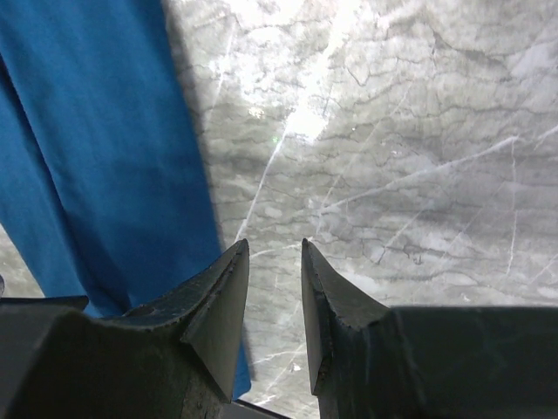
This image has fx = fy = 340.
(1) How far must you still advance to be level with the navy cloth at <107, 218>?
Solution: 63mm
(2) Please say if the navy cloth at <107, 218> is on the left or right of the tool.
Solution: left
